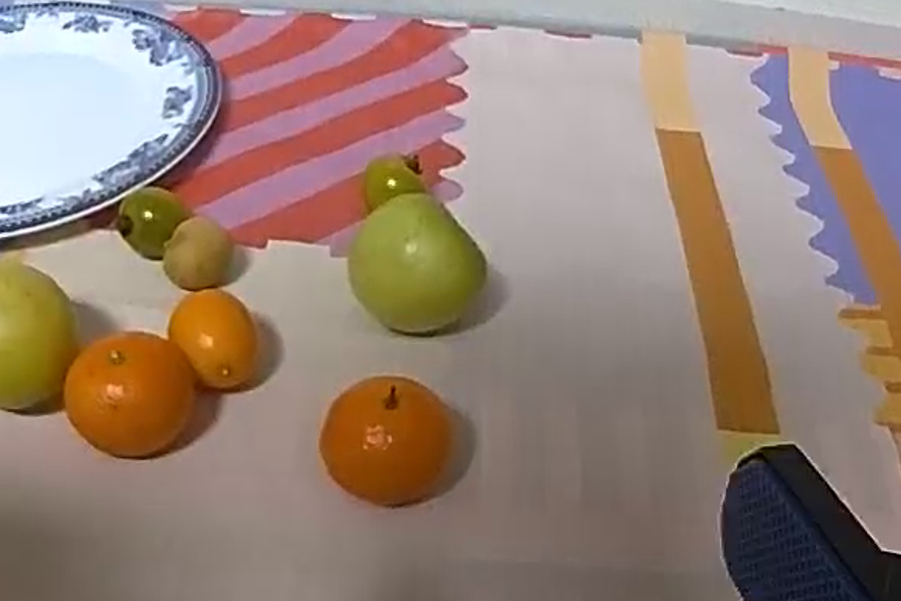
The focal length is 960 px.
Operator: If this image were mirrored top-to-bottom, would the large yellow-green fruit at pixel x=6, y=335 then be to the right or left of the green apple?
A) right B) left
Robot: B)
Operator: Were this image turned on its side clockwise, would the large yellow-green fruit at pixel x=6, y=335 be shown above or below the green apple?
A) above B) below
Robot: A)
